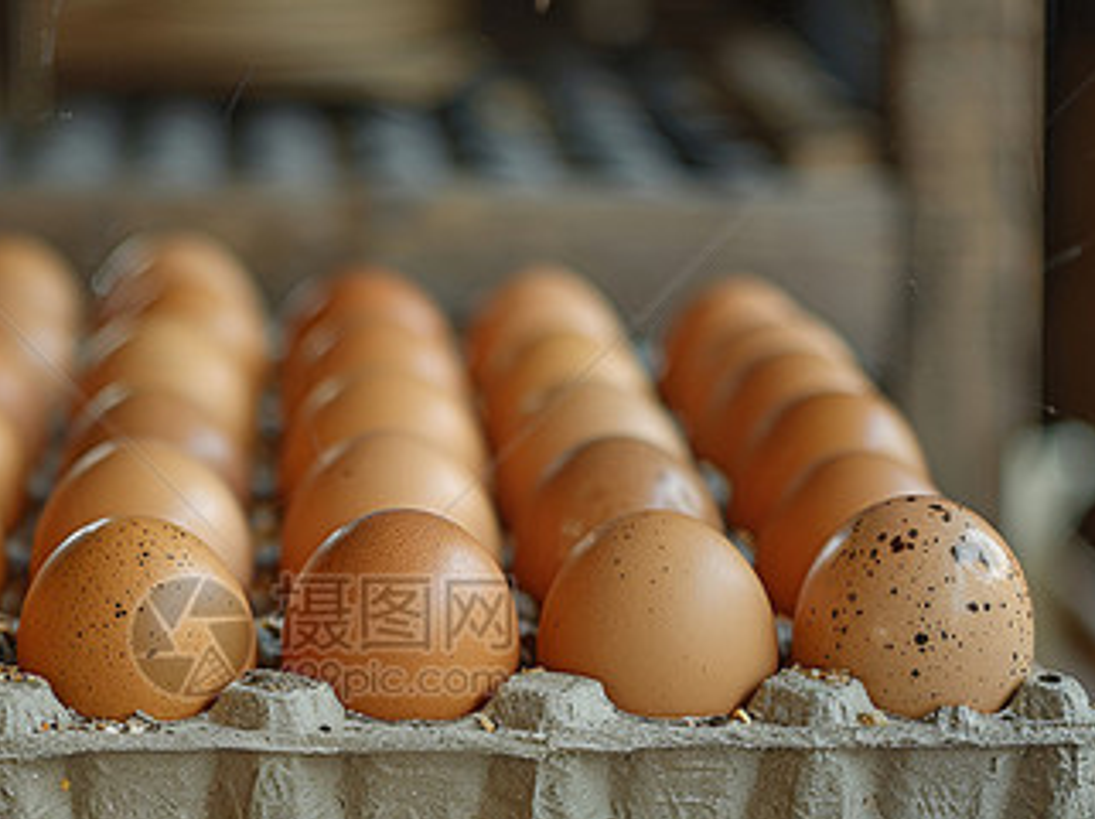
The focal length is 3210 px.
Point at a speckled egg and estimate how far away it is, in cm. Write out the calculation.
Pixel: (134, 622)
Opposite edges: (22, 615), (250, 629)
Size in pixels = √((250 - 22)² + (629 - 615)²) = 228 px
True size ≈ 4.2 cm
Depth = focal length · true size / size in pixels = 3210 · 4.2 / 228 = 59.1 cm
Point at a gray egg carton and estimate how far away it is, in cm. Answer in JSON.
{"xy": [247, 793], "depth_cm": 57.3}
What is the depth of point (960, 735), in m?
0.569
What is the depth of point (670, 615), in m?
0.582
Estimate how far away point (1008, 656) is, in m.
0.578
